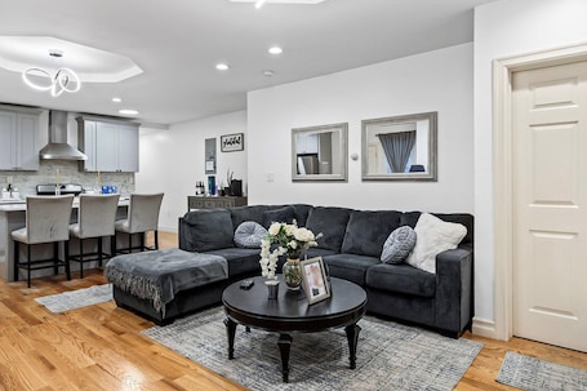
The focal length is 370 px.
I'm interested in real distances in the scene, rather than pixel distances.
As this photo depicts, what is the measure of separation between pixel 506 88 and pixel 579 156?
0.70m

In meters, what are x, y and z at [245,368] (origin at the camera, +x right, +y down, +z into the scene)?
(-0.31, 1.12, 2.44)

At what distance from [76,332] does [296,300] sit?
6.24 feet

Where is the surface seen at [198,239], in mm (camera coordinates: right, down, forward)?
(-1015, 462, 3934)

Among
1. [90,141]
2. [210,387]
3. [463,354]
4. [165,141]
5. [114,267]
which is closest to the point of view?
[210,387]

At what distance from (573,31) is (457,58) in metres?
1.22

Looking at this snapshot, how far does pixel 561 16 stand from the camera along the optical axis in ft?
8.59

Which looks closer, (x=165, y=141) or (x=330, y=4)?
(x=330, y=4)

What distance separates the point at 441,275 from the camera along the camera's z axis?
289cm

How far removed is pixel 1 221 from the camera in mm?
4565

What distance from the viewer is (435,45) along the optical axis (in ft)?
12.3

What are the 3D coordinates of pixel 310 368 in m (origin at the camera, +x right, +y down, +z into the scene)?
(0.10, 1.11, 2.43)

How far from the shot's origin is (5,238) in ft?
14.7

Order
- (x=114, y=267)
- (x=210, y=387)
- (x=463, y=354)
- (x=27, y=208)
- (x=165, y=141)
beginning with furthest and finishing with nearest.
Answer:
(x=165, y=141)
(x=27, y=208)
(x=114, y=267)
(x=463, y=354)
(x=210, y=387)

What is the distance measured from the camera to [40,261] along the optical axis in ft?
15.1

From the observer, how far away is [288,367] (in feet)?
7.60

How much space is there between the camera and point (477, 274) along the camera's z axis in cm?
304

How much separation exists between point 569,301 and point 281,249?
2116 mm

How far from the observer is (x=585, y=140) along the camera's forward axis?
8.74 ft

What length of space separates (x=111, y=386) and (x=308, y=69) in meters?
3.72

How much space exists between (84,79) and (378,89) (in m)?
3.96

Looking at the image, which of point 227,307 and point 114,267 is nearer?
point 227,307
